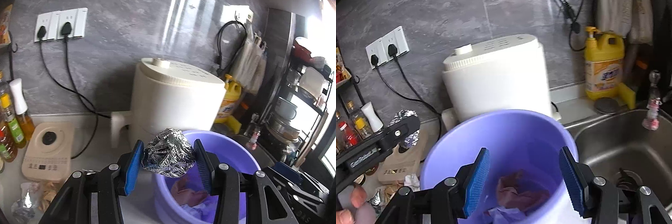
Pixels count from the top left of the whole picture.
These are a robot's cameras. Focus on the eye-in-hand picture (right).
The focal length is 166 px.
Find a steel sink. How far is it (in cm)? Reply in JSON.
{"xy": [644, 154], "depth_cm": 45.2}
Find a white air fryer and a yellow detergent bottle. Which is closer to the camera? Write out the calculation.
White air fryer: pixel (496, 79), depth ~ 25.9 cm
Yellow detergent bottle: pixel (603, 63), depth ~ 44.9 cm
Compare the depths: 25.9 < 44.9
Closer to the camera: white air fryer
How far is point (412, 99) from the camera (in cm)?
45.5
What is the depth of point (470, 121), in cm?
25.5
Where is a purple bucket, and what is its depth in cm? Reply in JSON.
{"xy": [459, 143], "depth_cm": 24.4}
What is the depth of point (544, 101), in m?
0.313
